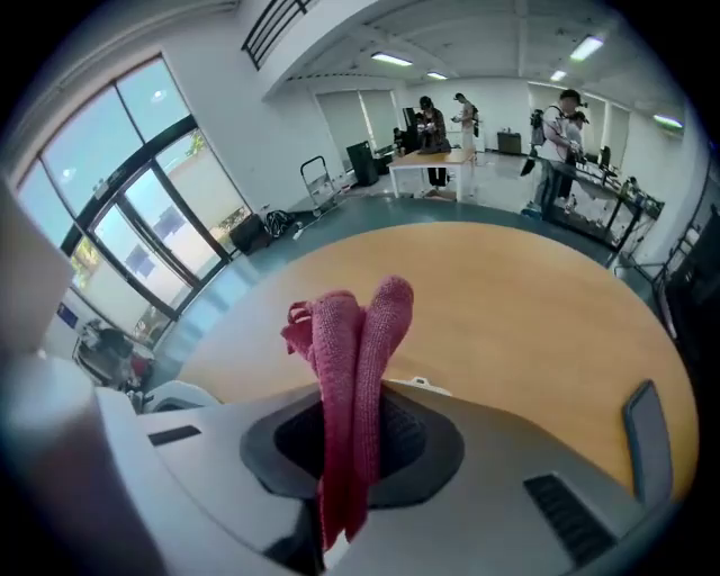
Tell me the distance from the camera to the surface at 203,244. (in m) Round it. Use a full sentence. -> The surface at 203,244 has a depth from the camera of 2.6 m.
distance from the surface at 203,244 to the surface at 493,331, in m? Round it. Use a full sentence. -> Going straight from the surface at 203,244 to the surface at 493,331 covers 4.1 m.
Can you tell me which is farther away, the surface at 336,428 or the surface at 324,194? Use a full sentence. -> Of the pair the surface at 336,428 and the surface at 324,194, the one farther out is the surface at 324,194.
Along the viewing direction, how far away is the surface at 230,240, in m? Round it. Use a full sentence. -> From the viewpoint of this photo, the surface at 230,240 is 3.0 m away.
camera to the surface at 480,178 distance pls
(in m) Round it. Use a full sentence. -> The camera sees the surface at 480,178 at a depth of 2.5 m.
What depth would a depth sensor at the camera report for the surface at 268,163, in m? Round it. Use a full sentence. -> The surface at 268,163 lies at roughly 2.7 m from the camera.
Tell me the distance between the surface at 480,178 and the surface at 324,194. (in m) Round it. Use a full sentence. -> The distance separating the surface at 480,178 and the surface at 324,194 is roughly 3.1 m.
